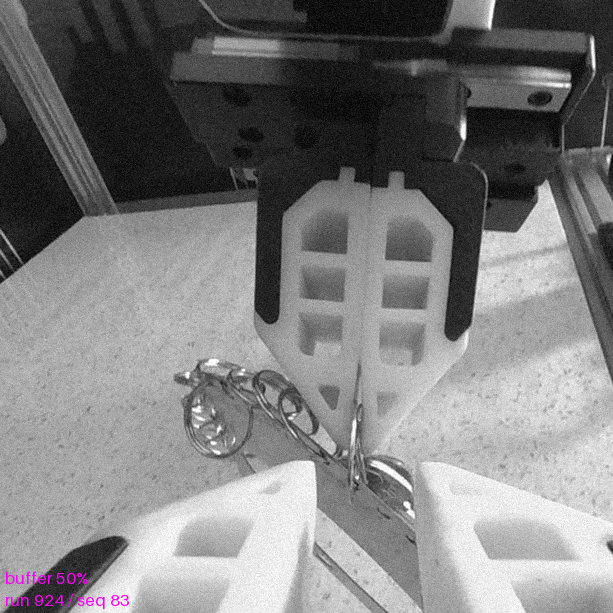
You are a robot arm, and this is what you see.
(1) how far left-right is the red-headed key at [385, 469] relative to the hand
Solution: 0.005 metres right.
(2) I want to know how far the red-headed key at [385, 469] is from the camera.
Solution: 0.123 metres.
